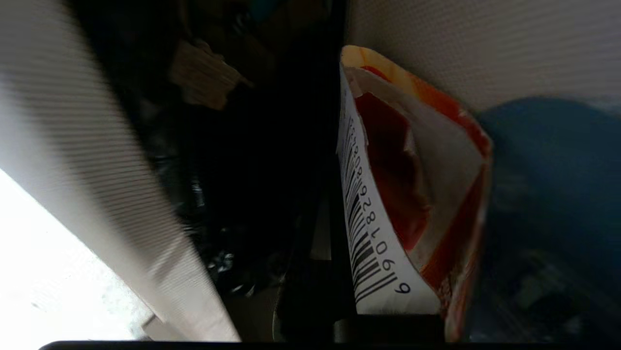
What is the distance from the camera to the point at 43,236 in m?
0.631

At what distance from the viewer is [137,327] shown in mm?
960

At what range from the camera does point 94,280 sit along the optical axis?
0.769 meters

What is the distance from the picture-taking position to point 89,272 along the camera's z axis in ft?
2.461

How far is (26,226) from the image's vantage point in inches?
23.60

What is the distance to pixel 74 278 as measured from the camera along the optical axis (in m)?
0.722

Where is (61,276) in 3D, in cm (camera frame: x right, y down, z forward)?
(-54.4, 21.4, 69.4)

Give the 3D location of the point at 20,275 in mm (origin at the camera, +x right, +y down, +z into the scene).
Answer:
(-568, 191, 624)

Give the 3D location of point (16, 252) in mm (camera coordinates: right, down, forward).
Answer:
(-556, 140, 601)

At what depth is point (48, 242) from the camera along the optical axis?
644 mm

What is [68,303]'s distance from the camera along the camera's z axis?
28.75 inches

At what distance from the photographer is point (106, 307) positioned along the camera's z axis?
2.721ft
